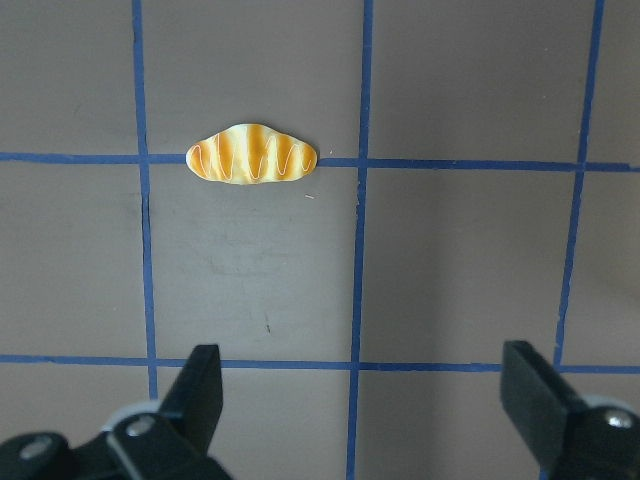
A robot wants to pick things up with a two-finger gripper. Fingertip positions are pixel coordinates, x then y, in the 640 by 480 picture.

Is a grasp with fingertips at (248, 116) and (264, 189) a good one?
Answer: Yes

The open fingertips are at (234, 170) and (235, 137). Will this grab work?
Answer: No

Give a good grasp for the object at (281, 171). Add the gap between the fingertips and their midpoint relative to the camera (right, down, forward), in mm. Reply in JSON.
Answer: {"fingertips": [[251, 115], [254, 192]], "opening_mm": 81, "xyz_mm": [-80, -90, 502]}

